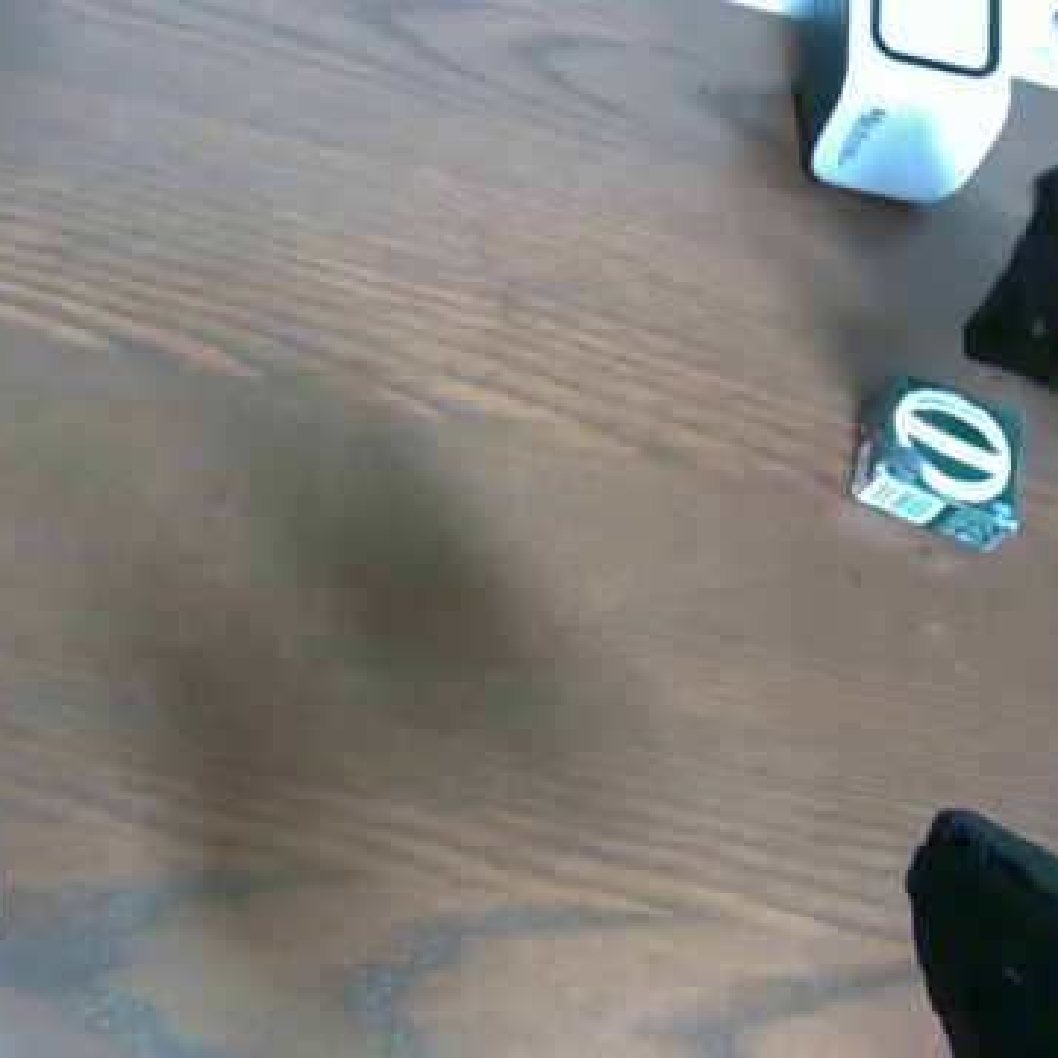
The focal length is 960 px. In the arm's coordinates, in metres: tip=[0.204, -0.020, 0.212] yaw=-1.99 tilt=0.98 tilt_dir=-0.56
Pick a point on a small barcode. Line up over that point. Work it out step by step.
Small barcode: at (897, 498)
Going straight down, the gripper lands at: (289, 991)
Offset right in the picture ~ 0.242 m
Offset up in the picture ~ 0.193 m
Picture right, in the arm's axes = (cos(yaw), sin(yaw)) = (cos(-1.99), sin(-1.99)) = (-0.407, -0.913)
Picture up, in the arm's axes = (-sin(yaw), cos(yaw)) = (0.913, -0.407)
Move = offset right * picture right + offset up * picture up = 0.242 * (-0.407, -0.913) + 0.193 * (0.913, -0.407) = (0.078, -0.299) m
Target = tip + move = (0.204, -0.020) + (0.078, -0.299) = (0.282, -0.319) m
Distance to move = sqrt(0.078**2 + (-0.299)**2) = 0.309 m
Lined up to begin with (within 0.02 m)? 0.309 >= 0.02, so no
